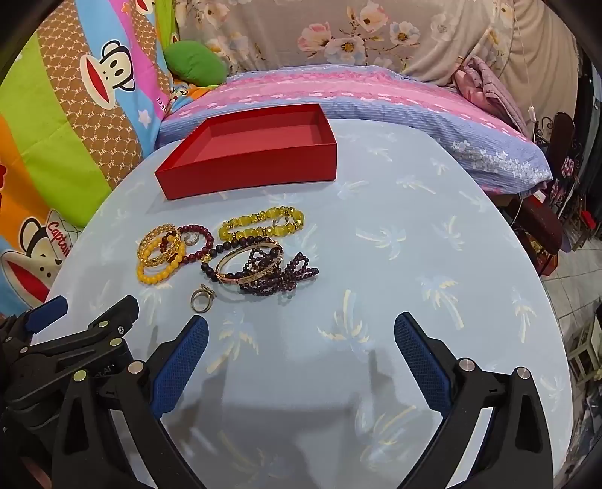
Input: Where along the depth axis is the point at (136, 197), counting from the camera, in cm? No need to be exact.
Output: 31
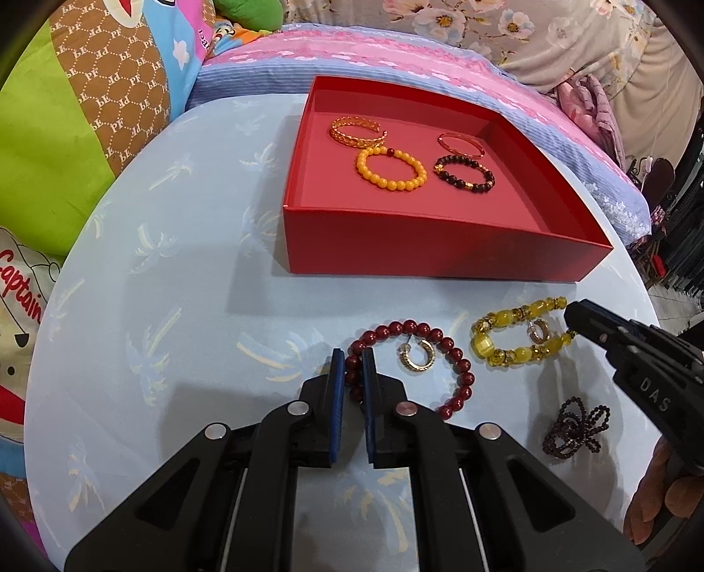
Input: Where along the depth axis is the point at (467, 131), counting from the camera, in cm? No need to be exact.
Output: 29
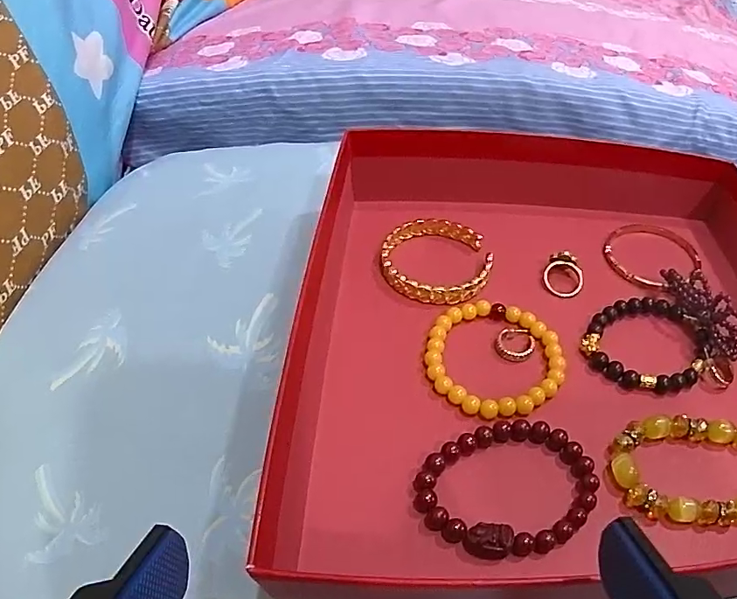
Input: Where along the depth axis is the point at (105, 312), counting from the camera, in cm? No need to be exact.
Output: 27
